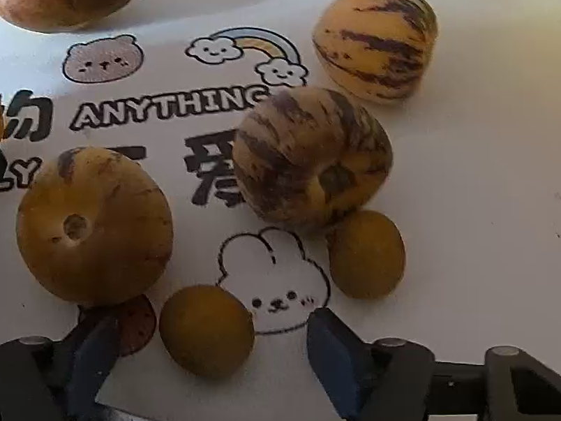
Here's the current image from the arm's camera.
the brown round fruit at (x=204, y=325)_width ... 2.9 centimetres.
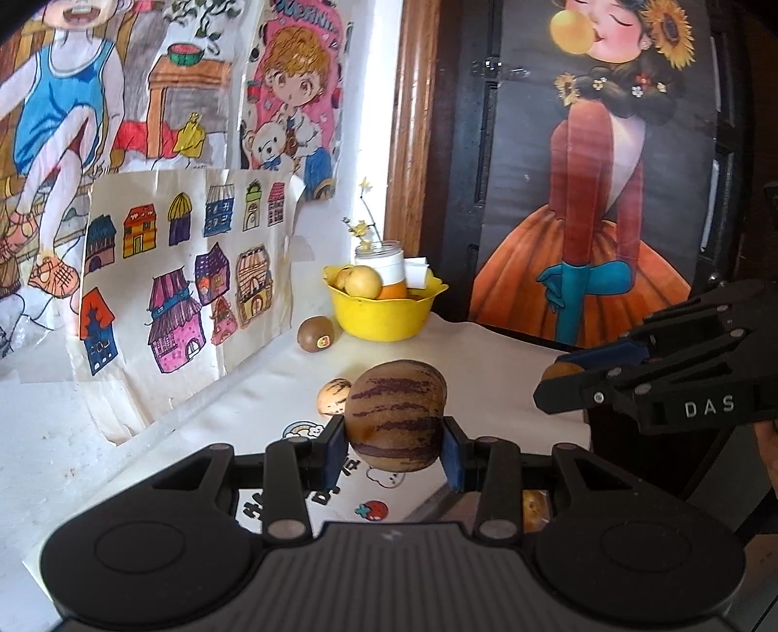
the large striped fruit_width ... 3.9 centimetres.
